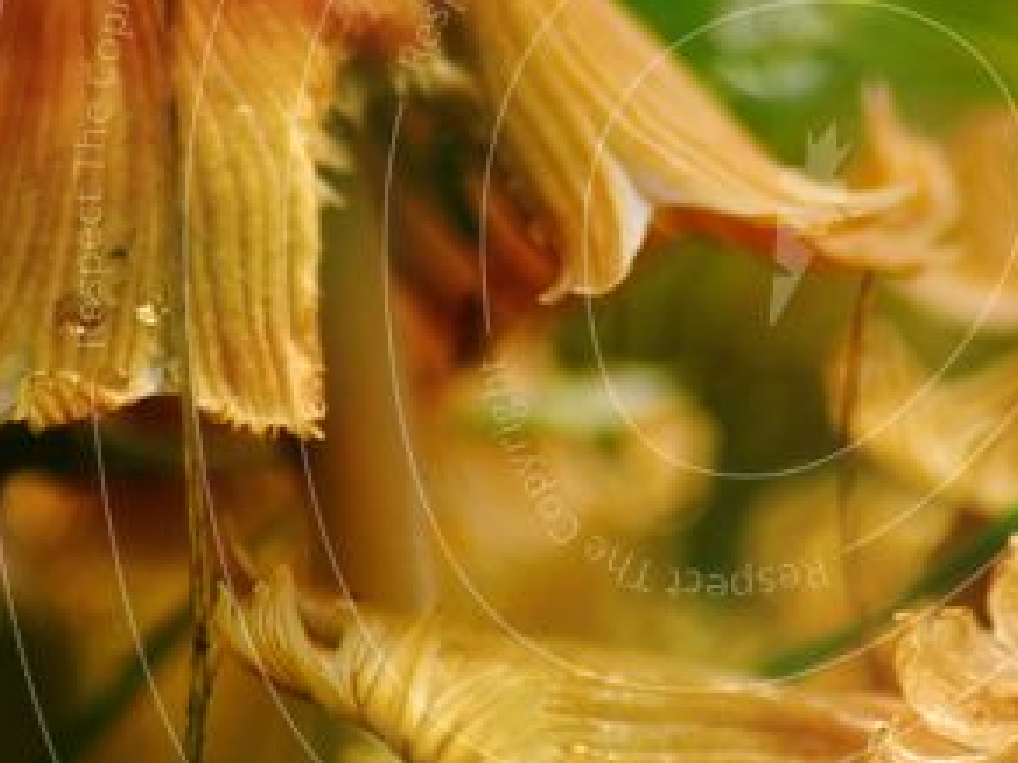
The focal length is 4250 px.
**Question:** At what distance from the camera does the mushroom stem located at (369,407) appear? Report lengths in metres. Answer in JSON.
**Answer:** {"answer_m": 0.143}

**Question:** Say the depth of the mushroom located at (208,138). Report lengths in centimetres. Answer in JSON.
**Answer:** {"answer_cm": 14.0}

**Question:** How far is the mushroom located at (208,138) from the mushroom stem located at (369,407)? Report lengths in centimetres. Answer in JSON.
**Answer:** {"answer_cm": 1.1}

